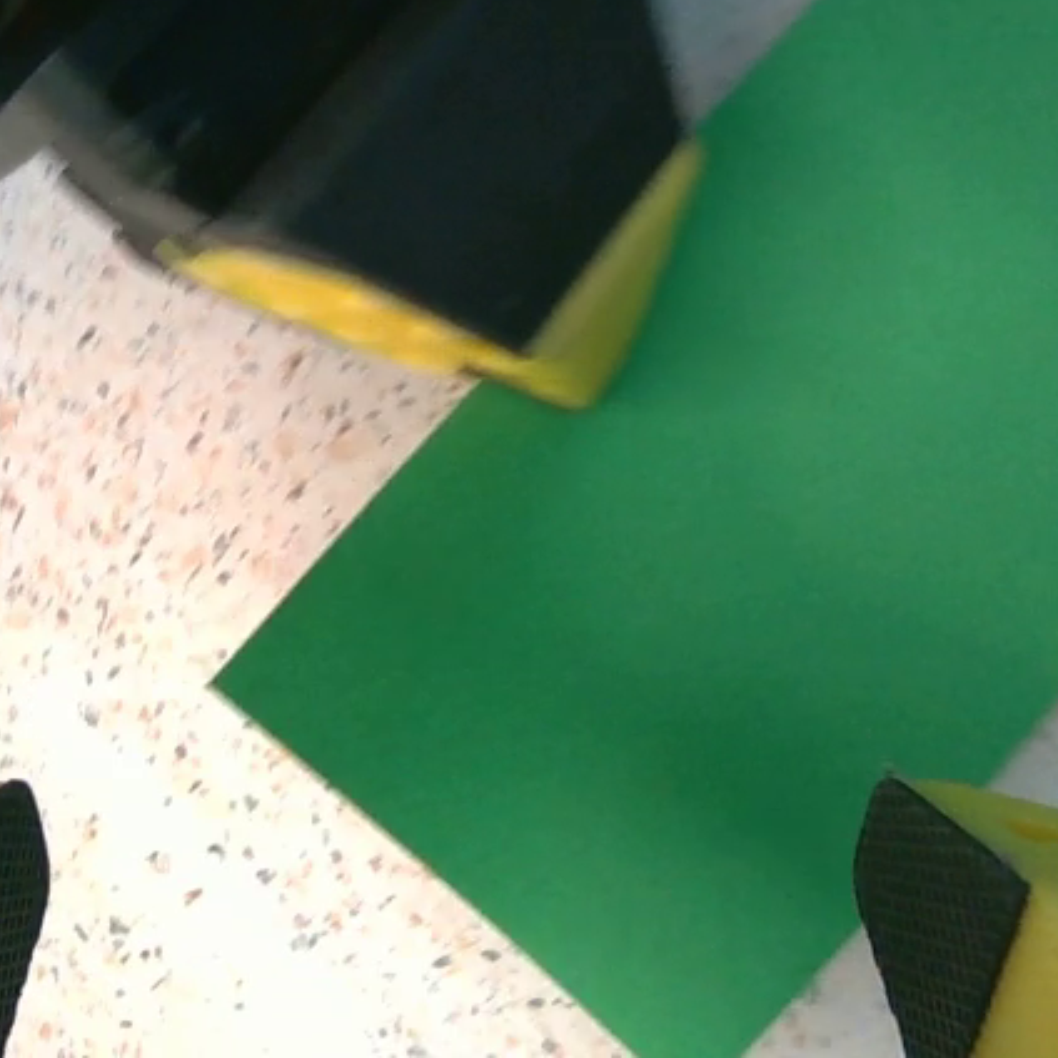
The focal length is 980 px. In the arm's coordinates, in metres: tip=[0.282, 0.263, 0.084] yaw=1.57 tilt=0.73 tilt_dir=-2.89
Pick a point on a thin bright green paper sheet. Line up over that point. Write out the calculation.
Thin bright green paper sheet: pixel (832, 485)
Spot straight below the gripper: (539, 783)
Gap right in the image: about 0.048 m
Gap up in the image: about 0.045 m
Image right, in the arm's axes = (cos(yaw), sin(yaw)) = (cos(1.57), sin(1.57)) = (0.001, 1.000)
Image up, in the arm's axes = (-sin(yaw), cos(yaw)) = (-1.000, 0.001)
Move = gap right * image right + gap up * image up = 0.048 * (0.001, 1.000) + 0.045 * (-1.000, 0.001) = (-0.045, 0.048) m
Target = tip + move = (0.282, 0.263) + (-0.045, 0.048) = (0.237, 0.311) m
Length of the move = sqrt((-0.045)^2 + 0.048^2) = 0.066 m
Lined up before moving (within 0.02 m)? 0.066 >= 0.02, so no
